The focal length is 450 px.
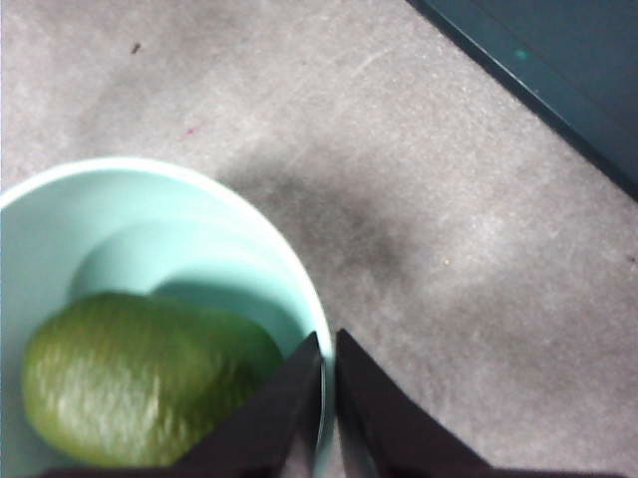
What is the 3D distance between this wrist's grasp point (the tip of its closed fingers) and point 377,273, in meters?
0.045

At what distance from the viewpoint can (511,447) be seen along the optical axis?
0.488 ft

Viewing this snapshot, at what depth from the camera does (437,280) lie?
0.157 m

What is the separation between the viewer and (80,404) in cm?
11.0

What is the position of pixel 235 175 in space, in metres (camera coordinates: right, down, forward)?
(-0.036, -0.024, 0.175)

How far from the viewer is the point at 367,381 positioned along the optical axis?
9.1 cm

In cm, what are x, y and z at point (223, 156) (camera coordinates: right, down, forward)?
(-4.1, -3.2, 17.7)

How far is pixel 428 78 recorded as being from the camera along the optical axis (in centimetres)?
16.1

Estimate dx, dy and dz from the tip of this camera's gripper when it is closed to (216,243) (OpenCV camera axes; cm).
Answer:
(-3.8, -2.8, 2.6)

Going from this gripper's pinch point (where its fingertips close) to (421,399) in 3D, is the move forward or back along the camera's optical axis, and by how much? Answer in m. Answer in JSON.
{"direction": "forward", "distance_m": 0.033}

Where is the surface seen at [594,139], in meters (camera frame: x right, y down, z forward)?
(0.085, -0.031, 0.143)

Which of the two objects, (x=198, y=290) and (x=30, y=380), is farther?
(x=198, y=290)

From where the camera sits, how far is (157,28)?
186mm

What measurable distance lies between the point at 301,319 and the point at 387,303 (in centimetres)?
3.5

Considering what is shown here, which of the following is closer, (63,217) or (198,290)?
(63,217)

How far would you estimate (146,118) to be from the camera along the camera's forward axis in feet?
0.606

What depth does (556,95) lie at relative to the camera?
0.481 feet

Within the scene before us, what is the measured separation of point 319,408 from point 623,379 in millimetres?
102

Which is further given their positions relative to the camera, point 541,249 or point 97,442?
point 541,249

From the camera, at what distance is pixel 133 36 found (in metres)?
0.188

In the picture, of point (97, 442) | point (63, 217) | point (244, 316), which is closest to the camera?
point (97, 442)

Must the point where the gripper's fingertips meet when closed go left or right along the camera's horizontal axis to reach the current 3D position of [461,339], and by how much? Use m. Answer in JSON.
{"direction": "right", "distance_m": 0.045}

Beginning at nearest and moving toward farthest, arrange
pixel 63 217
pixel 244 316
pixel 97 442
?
pixel 97 442 → pixel 63 217 → pixel 244 316

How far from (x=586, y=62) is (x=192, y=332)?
0.486 feet

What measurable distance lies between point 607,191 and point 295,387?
121 mm

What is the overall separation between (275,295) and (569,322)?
96mm

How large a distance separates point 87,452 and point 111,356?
0.024 m
